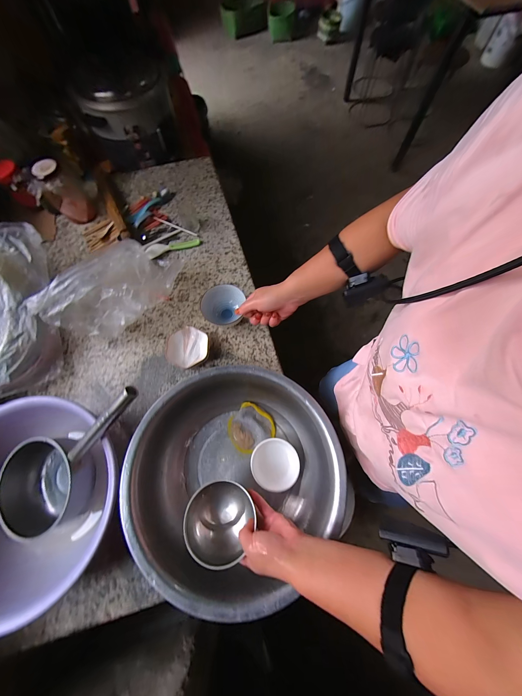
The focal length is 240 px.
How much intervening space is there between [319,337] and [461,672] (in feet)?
4.179

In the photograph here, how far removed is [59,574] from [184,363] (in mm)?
412

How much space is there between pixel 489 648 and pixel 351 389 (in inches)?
12.65

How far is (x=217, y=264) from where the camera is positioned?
70.1 centimetres

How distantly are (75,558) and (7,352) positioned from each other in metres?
0.428

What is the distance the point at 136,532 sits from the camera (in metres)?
0.396

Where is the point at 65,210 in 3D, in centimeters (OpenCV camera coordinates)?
(-82.9, -58.1, 102.4)

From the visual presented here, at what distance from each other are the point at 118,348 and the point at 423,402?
2.131 feet

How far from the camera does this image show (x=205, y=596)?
1.216ft

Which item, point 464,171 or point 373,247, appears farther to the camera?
point 373,247

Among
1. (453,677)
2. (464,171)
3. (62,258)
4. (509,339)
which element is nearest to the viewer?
(509,339)

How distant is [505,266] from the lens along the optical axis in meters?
0.154

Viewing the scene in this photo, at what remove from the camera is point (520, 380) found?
0.152 metres

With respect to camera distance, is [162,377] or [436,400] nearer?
[436,400]

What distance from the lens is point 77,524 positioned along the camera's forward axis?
0.494 metres

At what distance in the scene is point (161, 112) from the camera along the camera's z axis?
789 millimetres

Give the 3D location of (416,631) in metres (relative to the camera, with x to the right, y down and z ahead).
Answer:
(0.146, 0.266, 0.227)

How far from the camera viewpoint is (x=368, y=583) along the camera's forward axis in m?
0.273

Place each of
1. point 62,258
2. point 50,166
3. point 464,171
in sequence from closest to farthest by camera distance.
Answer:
point 464,171
point 62,258
point 50,166

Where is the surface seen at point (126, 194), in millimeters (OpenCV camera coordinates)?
(-444, -507, 800)

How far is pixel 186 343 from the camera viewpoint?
0.600 m

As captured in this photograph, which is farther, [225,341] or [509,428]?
[225,341]

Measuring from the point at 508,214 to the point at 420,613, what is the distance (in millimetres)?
351
